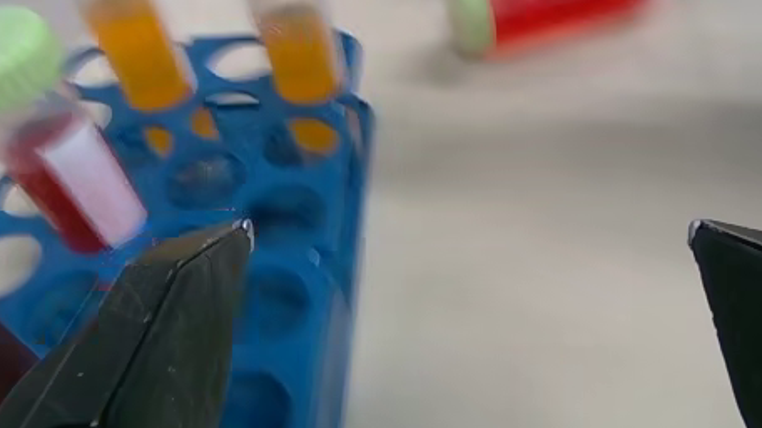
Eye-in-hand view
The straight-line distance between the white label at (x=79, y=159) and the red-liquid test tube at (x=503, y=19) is 20.4 centimeters.
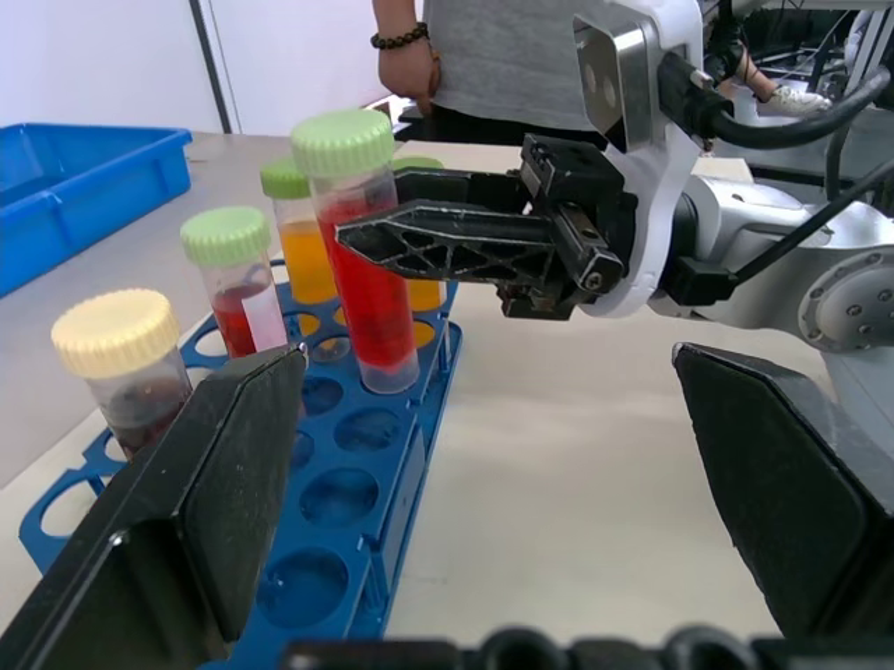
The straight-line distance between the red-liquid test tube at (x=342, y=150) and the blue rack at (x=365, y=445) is 11.7 centimeters.
